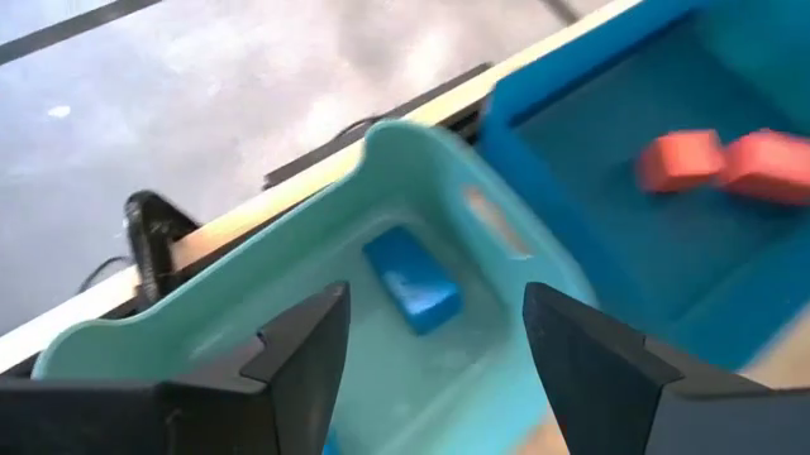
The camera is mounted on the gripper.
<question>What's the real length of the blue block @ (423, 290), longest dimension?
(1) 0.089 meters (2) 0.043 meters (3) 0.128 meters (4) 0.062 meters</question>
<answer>4</answer>
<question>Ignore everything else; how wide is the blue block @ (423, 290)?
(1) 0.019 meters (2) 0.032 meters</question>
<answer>2</answer>
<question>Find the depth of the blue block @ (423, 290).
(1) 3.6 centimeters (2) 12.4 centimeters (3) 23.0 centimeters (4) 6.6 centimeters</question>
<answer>3</answer>
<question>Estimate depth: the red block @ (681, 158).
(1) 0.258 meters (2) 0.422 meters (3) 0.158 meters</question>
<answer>1</answer>
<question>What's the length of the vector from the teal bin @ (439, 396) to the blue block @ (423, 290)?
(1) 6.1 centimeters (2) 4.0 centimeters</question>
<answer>1</answer>
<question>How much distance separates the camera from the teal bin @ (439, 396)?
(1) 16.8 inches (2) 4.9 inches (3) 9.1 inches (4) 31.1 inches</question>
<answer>3</answer>
